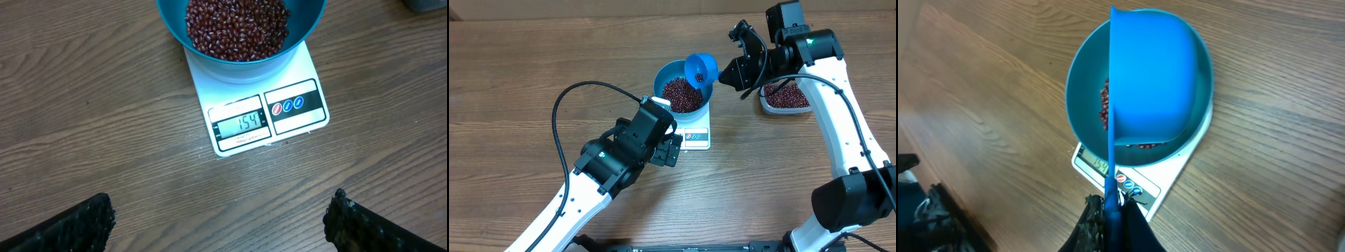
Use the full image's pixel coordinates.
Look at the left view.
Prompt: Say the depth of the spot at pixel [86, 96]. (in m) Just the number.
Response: 0.308

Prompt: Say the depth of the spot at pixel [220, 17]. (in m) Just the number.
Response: 0.257

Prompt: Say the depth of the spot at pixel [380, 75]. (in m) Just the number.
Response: 0.306

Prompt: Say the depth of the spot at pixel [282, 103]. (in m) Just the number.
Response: 0.284

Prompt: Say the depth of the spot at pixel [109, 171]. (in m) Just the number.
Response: 0.294

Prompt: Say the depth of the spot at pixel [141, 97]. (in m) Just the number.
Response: 0.307

